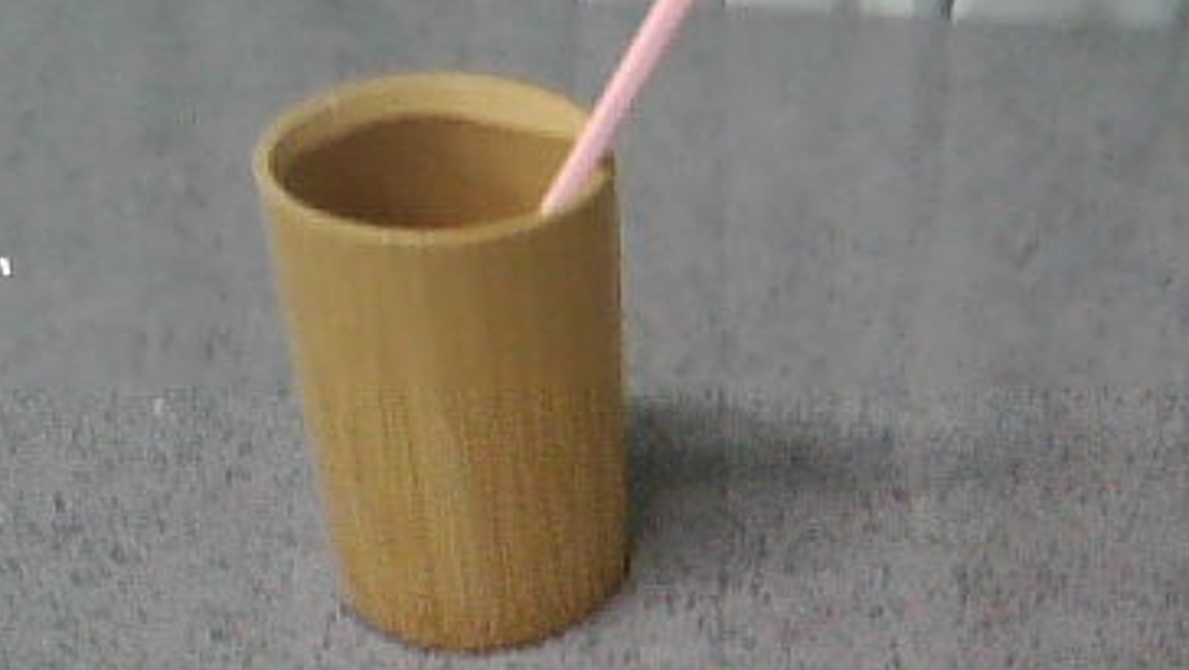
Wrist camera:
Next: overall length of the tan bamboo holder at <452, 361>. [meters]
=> about 0.145 meters
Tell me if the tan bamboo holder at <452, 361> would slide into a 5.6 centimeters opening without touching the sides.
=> nope
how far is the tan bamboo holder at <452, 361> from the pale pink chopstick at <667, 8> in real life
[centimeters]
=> about 9.2 centimeters
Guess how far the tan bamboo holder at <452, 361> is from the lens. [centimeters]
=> about 36.6 centimeters
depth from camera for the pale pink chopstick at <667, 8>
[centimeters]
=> about 33.9 centimeters
